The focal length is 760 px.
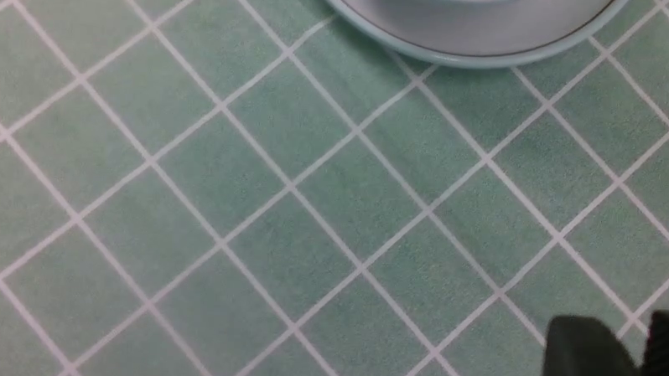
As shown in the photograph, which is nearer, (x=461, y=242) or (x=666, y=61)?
(x=461, y=242)

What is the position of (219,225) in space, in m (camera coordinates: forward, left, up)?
(0.332, 0.050, -0.016)

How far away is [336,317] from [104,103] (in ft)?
0.455

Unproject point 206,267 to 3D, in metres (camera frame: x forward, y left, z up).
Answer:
(0.328, 0.055, -0.034)

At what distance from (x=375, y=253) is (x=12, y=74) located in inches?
6.98

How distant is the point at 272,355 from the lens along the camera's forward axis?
0.324 m

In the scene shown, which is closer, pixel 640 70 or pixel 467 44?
pixel 467 44

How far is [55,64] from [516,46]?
0.670ft

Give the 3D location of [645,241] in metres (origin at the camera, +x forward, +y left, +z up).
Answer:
(0.348, -0.143, -0.025)

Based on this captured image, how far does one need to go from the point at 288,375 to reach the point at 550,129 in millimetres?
164

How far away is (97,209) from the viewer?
0.328 meters

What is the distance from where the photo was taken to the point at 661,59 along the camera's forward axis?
1.197ft

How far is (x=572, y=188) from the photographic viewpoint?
0.350 metres

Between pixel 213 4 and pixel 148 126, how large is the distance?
6.4 cm

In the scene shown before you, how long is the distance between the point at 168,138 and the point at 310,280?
8.9 centimetres

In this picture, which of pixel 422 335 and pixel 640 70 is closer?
pixel 422 335

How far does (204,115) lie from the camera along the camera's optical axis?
339 mm

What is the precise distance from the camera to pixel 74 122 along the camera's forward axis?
334 millimetres

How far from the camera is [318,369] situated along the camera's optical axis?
0.325 meters

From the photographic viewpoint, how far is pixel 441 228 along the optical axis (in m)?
0.339

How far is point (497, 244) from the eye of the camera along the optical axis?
1.115 feet
